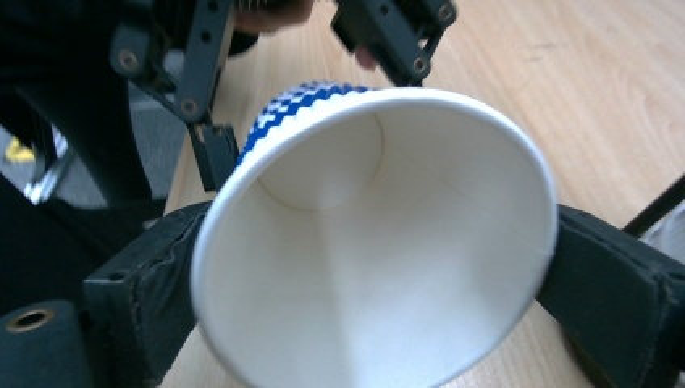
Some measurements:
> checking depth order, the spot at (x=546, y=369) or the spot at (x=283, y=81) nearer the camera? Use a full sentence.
Of the two, the spot at (x=546, y=369) and the spot at (x=283, y=81), the one nearest the camera is the spot at (x=546, y=369).
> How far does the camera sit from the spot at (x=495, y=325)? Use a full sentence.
Seen from the camera, the spot at (x=495, y=325) lies at a depth of 8.6cm.
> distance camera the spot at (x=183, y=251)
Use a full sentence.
The spot at (x=183, y=251) appears at a camera distance of 7.1cm.
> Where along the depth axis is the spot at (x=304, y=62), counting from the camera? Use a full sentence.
Seen from the camera, the spot at (x=304, y=62) lies at a depth of 31.9cm.
